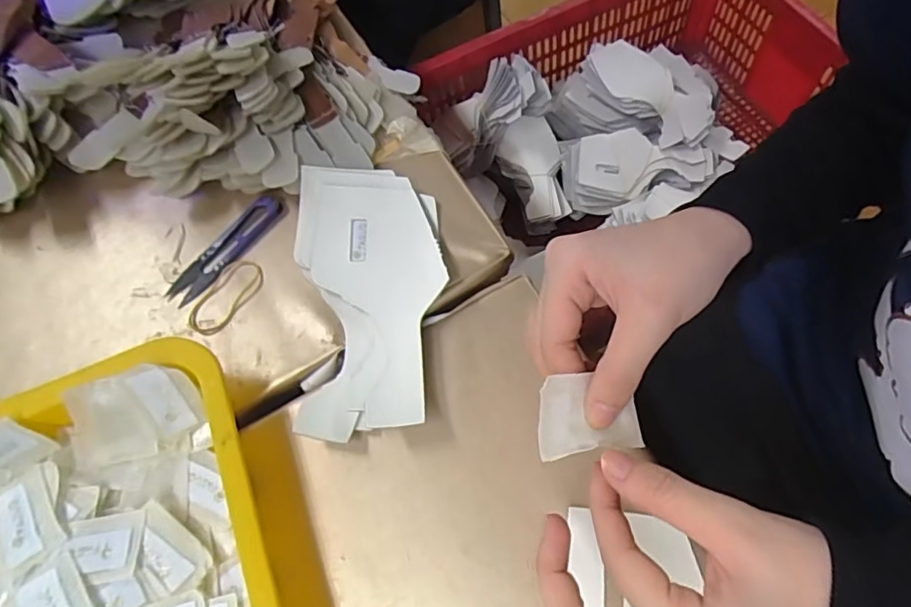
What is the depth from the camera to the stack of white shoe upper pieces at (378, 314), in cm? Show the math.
Edges: (345, 169), (345, 444)
Physical size across the line of sight ~ 19.5 cm
Size in the image = 444 - 169 = 275 px
Focal length ~ 550 px
Distance from the camera = focal length * physical size / size in the image = 550 * 19.5 / 275 = 39.0 cm
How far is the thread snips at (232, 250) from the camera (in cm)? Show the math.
Edges: (169, 300), (276, 197)
Physical size across the line of sight ~ 11.1 cm
Size in the image = sqrt((276 - 169)**2 + (300 - 197)**2) = 149 px
Distance from the camera = focal length * physical size / size in the image = 550 * 11.1 / 149 = 41.0 cm
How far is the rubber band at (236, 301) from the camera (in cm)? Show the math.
Edges: (191, 333), (260, 265)
Physical size across the line of sight ~ 7.0 cm
Size in the image = sqrt((260 - 191)**2 + (333 - 265)**2) = 97 px
Distance from the camera = focal length * physical size / size in the image = 550 * 7.0 / 97 = 39.7 cm
